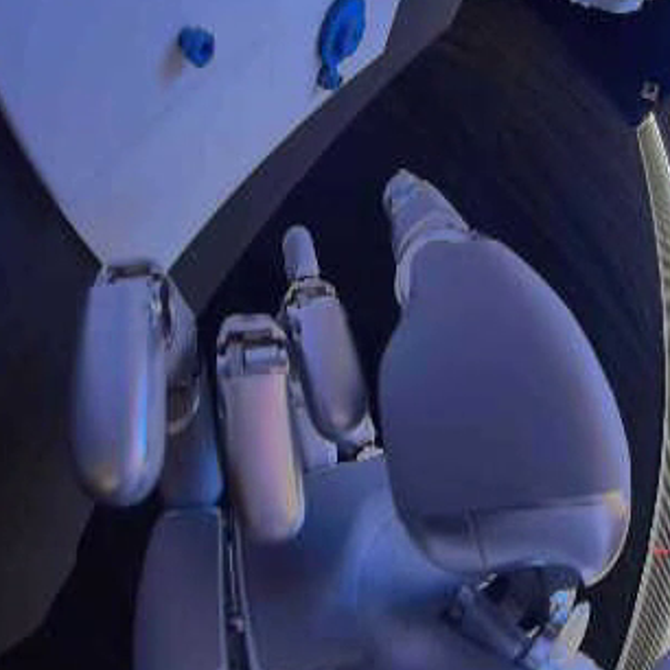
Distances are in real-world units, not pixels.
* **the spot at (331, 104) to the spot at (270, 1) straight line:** 0.204 m
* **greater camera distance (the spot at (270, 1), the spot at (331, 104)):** the spot at (331, 104)
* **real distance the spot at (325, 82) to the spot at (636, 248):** 1.882 m
